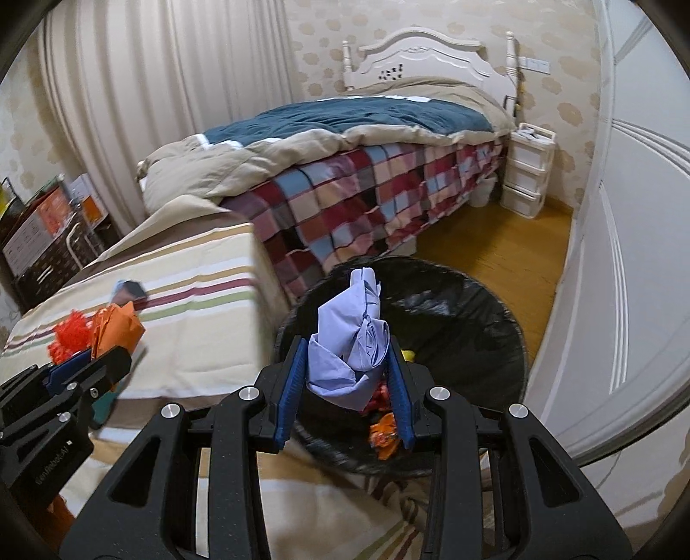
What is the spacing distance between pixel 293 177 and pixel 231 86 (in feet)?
6.13

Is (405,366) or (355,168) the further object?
(355,168)

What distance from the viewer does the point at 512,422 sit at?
0.06m

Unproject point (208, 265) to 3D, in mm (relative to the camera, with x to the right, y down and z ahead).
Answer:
(-158, -14, 277)

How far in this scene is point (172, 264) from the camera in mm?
290

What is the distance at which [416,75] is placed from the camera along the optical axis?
160.0 centimetres

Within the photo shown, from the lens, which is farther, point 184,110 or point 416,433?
point 184,110

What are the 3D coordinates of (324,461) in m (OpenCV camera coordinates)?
(-0.018, 0.147, 0.177)

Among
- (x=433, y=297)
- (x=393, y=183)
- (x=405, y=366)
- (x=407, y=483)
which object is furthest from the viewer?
(x=393, y=183)

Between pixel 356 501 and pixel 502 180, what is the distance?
1849 millimetres

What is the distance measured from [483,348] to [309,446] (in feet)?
0.73

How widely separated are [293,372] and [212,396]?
0.11 meters

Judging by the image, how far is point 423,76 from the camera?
144.1 cm

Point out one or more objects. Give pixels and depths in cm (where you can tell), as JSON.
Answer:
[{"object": "orange wad", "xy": [117, 328]}, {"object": "black-lined trash bin", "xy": [475, 310], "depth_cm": 30.0}, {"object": "plaid cover", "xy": [367, 198], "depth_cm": 68.4}, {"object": "crumpled lilac paper wad", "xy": [352, 340], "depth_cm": 11.1}, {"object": "white door", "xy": [638, 259]}]

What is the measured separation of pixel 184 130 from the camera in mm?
1475

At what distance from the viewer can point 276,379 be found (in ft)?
0.28

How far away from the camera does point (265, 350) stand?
0.21 metres

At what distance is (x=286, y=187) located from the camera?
515 millimetres
